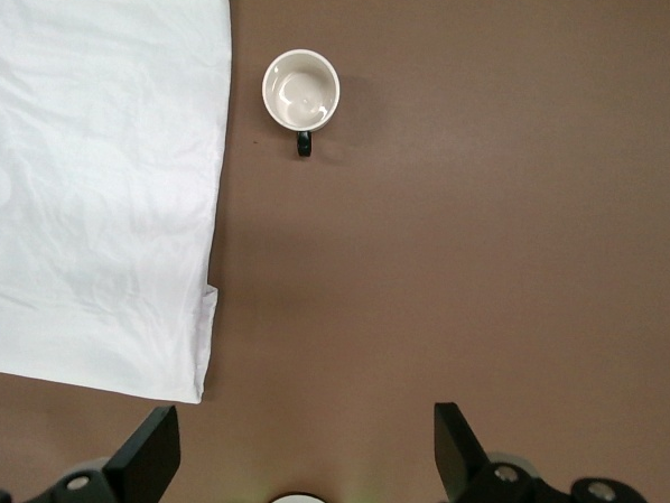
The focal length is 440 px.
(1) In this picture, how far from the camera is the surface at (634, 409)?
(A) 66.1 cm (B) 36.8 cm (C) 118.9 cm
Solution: A
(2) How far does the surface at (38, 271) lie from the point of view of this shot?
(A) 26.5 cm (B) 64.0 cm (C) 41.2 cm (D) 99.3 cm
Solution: B
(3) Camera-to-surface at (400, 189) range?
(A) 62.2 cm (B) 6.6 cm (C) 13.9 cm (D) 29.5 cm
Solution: A
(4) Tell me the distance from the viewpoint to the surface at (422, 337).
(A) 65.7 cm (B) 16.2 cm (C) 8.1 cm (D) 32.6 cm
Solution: A
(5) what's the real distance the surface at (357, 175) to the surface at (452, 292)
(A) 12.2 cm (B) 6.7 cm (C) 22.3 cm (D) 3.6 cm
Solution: C
